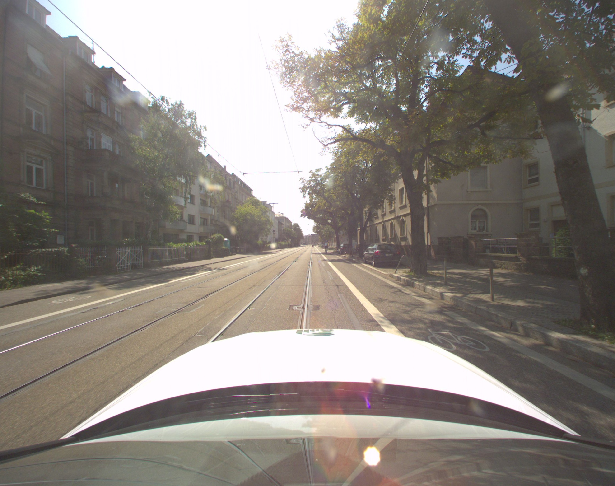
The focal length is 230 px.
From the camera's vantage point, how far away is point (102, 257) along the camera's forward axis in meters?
13.2

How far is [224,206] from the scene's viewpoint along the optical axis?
43522 millimetres

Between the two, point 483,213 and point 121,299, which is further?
point 483,213

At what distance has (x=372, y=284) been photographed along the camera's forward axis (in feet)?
28.5

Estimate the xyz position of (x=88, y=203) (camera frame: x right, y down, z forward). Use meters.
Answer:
(-16.64, -2.79, 17.13)

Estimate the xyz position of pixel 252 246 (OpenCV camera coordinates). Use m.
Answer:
(-11.15, 0.84, 43.22)

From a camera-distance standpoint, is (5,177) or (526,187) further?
(526,187)

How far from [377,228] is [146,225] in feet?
87.3

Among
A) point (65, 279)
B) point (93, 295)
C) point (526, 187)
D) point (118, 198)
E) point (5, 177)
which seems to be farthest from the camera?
point (118, 198)

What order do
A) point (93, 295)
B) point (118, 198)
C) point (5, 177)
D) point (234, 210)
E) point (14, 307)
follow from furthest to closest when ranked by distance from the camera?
point (234, 210) > point (118, 198) > point (5, 177) > point (93, 295) > point (14, 307)

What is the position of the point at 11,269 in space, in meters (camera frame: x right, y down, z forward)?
(-12.00, 1.11, 9.19)

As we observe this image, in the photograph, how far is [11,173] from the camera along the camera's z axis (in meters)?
13.3

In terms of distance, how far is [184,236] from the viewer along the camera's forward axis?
30903 mm

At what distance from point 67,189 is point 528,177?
32.1 meters

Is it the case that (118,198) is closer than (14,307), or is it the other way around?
(14,307)

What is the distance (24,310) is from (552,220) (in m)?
23.8

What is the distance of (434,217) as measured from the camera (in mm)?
16512

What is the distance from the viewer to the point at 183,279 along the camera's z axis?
10563 mm

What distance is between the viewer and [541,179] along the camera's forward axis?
14774 millimetres

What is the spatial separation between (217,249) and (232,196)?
24.3 metres

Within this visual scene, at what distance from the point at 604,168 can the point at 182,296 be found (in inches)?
787

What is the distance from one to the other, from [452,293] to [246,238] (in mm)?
37628

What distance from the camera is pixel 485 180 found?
1624 centimetres
